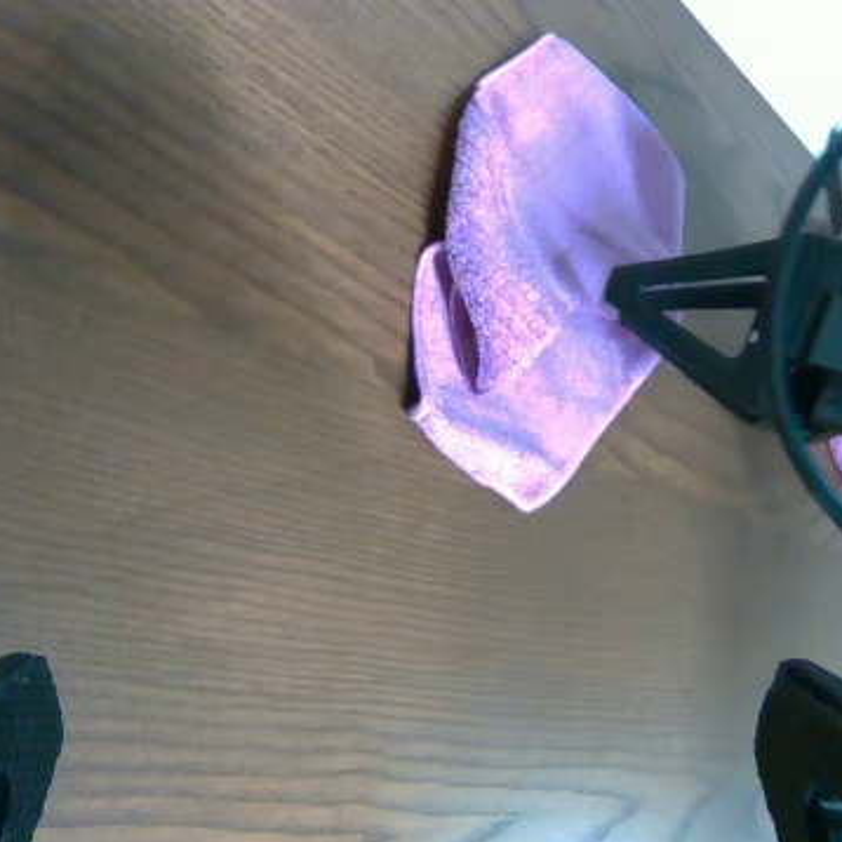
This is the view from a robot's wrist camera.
Q: After a 0.22m push forward along its pointing axis, is the end effector still shy of the cloth @ (565, 208)?
A: yes
Q: side-to-side offset of the cloth @ (565, 208) from fingertips
A: 0.088m to the right
